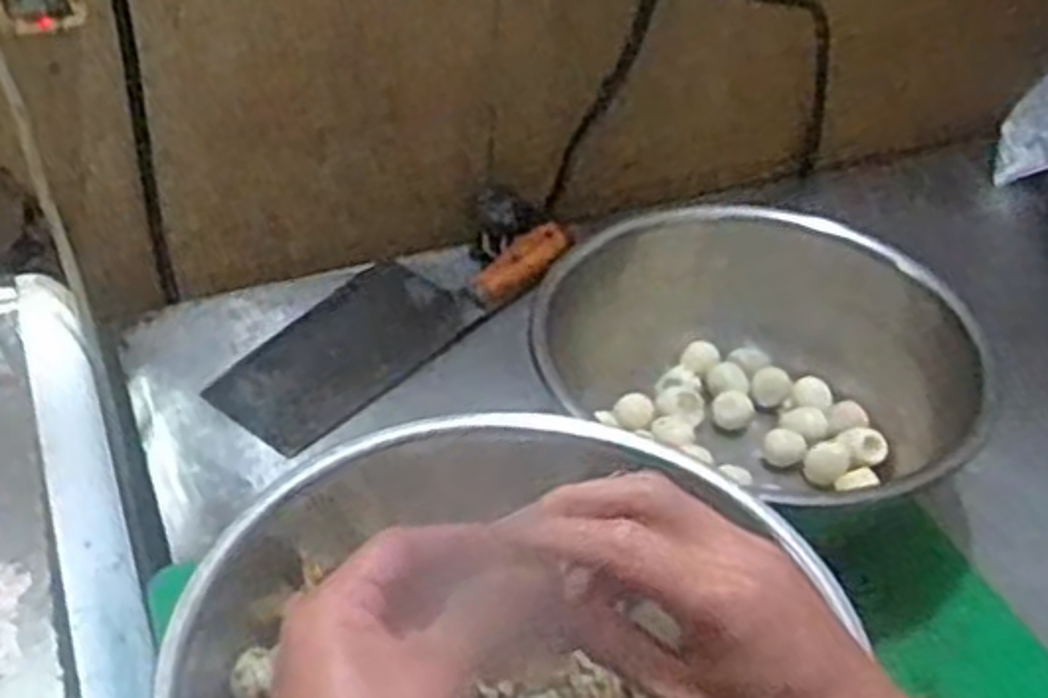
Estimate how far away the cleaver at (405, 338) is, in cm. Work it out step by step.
Edges: (260, 441), (559, 223)
Physical span ≈ 27.7 cm
Span in the image = √((559 − 260)² + (441 − 223)²) = 370 px
Focal length ≈ 1190 px
Depth = focal length × physical span ÷ span in the image = 1190 × 27.7 ÷ 370 = 89.1 cm
